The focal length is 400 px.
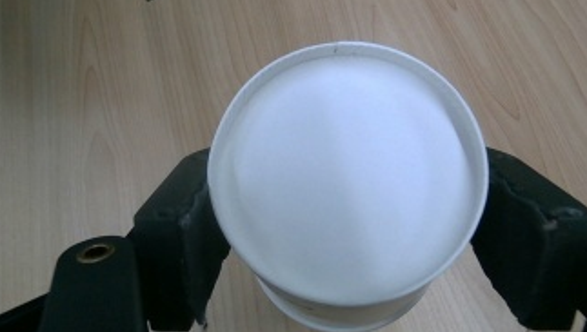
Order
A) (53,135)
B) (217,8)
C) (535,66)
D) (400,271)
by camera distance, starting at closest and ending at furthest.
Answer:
(400,271) < (535,66) < (53,135) < (217,8)

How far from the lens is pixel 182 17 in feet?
1.04

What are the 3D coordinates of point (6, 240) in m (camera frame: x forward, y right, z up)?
(0.274, -0.191, -0.050)

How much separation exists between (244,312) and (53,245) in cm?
13.6

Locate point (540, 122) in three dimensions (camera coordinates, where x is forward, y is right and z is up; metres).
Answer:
(0.256, 0.167, 0.029)

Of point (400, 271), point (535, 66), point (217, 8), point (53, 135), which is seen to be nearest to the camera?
point (400, 271)

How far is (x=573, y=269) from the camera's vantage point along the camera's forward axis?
68mm

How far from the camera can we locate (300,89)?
8.8 centimetres

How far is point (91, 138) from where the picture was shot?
0.29 metres

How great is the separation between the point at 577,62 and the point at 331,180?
0.918 feet

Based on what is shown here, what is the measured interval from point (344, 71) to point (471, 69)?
0.23m

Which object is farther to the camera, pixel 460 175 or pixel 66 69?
pixel 66 69

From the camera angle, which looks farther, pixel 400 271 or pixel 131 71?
pixel 131 71

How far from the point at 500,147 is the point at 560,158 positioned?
38 millimetres

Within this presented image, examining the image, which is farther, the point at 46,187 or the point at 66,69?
the point at 66,69

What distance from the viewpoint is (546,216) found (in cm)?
6.7

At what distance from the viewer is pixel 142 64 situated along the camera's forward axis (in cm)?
30.7

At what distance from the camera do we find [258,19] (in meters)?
0.31

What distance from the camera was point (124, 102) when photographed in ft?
0.98

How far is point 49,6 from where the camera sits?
33.8 cm

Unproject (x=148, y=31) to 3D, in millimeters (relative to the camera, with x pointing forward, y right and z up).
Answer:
(317, -116, 108)

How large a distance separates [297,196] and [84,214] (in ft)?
0.79

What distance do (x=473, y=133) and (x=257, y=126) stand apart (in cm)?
4.5
